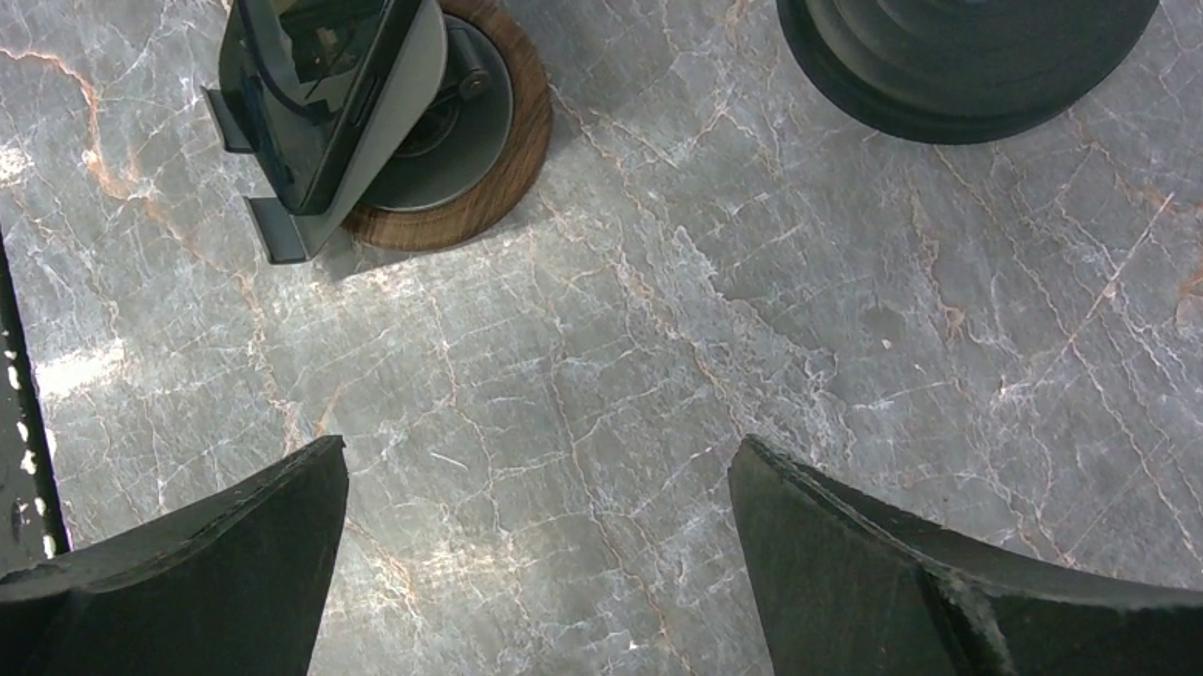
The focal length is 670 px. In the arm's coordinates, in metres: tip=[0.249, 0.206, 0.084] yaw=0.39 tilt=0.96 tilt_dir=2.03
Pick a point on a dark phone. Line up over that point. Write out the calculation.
Dark phone: pixel (332, 85)
Spot straight below the gripper: (562, 437)
Offset right in the image ≈ -0.059 m
Offset up in the image ≈ 0.098 m
Image right, in the arm's axes = (cos(yaw), sin(yaw)) = (cos(0.39), sin(0.39)) = (0.925, 0.380)
Image up, in the arm's axes = (-sin(yaw), cos(yaw)) = (-0.380, 0.925)
Move = offset right × image right + offset up × image up = -0.059 × (0.925, 0.380) + 0.098 × (-0.380, 0.925) = (-0.092, 0.068) m
Goal = tip + move = (0.249, 0.206) + (-0.092, 0.068) = (0.157, 0.274) m
Length of the move = √((-0.092)² + 0.068²) = 0.114 m
Lined up to begin with (within 0.02 m)? 0.114 ≥ 0.02, so no
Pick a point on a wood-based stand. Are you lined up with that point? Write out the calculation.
Wood-based stand: pixel (502, 167)
Spot straight below the gripper: (562, 437)
Offset right in the image ≈ -0.019 m
Offset up in the image ≈ 0.090 m
Image right, in the arm's axes = (cos(yaw), sin(yaw)) = (cos(0.39), sin(0.39)) = (0.925, 0.380)
Image up, in the arm's axes = (-sin(yaw), cos(yaw)) = (-0.380, 0.925)
Move = offset right × image right + offset up × image up = -0.019 × (0.925, 0.380) + 0.090 × (-0.380, 0.925) = (-0.052, 0.076) m
Goal = tip + move = (0.249, 0.206) + (-0.052, 0.076) = (0.197, 0.282) m
Length of the move = √((-0.052)² + 0.076²) = 0.092 m
Lined up (within 0.02 m)? 0.092 ≥ 0.02, so no
